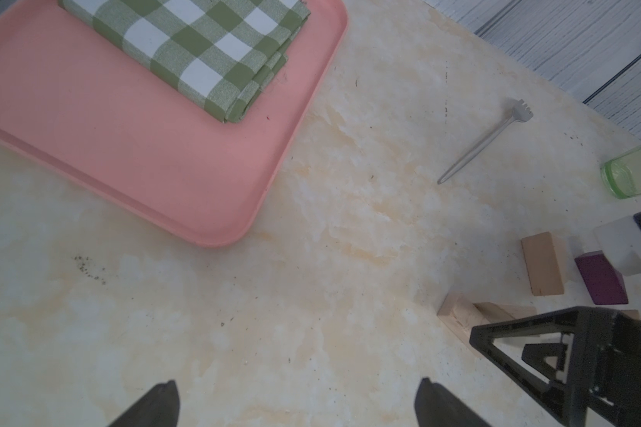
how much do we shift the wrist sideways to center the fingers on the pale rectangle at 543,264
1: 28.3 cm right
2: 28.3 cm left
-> 1: 28.3 cm right
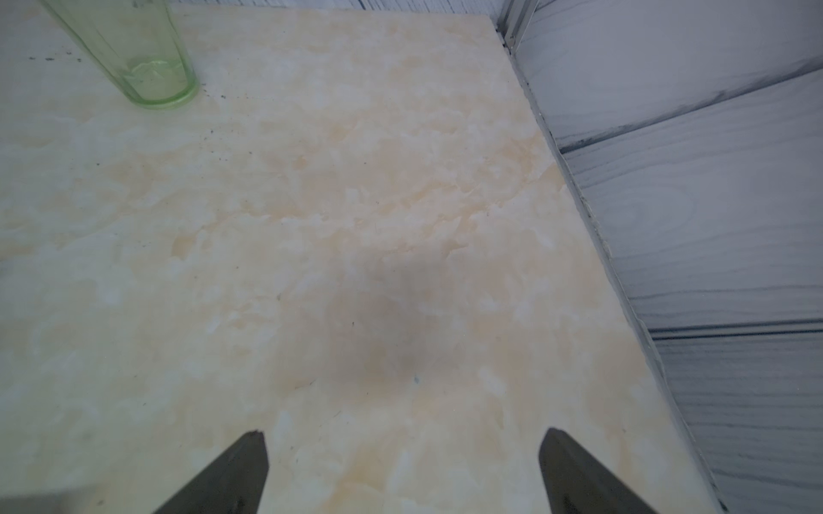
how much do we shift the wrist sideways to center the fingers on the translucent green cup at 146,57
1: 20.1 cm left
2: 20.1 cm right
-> 1: 20.1 cm left
